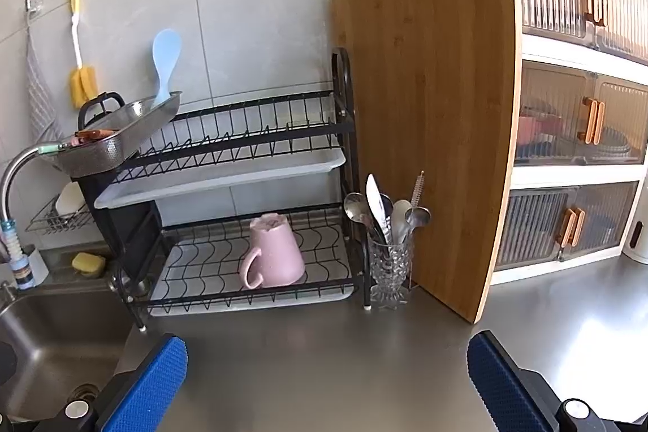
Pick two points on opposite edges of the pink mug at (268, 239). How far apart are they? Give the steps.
Actual size ≈ 11.8 cm
Endpoints: (266, 214), (274, 286)
Apparent size = sqrt((274 - 266)^2 + (286 - 214)^2) = 72 px
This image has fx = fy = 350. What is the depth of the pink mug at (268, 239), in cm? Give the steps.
Distance from the camera = focal length * actual size / apparent size = 350 * 11.8 / 72 = 57.4 cm
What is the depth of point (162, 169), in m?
0.471
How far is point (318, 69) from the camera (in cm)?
59.1
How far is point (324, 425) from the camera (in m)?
0.396
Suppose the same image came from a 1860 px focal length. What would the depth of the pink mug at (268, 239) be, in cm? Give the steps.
Distance from the camera = focal length * actual size / apparent size = 1860 * 11.8 / 72 = 304.8 cm
